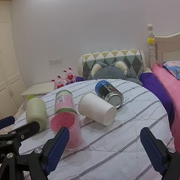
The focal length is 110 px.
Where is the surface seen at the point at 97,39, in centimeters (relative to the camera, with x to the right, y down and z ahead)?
(6.8, -61.7, 123.1)

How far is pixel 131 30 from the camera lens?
1.054 m

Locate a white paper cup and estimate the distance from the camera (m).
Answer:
(98, 109), 0.258 m

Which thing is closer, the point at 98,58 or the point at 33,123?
the point at 33,123

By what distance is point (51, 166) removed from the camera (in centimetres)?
6.5

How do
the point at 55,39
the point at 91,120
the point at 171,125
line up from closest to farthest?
the point at 91,120, the point at 171,125, the point at 55,39

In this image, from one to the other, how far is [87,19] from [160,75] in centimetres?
104.2

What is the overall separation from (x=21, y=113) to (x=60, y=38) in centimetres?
111.3

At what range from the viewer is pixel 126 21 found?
1026mm

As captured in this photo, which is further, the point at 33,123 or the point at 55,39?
the point at 55,39

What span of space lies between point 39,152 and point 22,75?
2.256m

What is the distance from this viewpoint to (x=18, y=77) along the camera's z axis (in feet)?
5.924

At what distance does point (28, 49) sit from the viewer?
1573mm

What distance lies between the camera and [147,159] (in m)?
0.154

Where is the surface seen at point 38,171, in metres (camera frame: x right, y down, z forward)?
(-0.036, 0.050, 0.050)

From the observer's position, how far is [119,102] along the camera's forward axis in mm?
318

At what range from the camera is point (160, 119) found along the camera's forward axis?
237 mm

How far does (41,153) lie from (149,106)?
0.315m
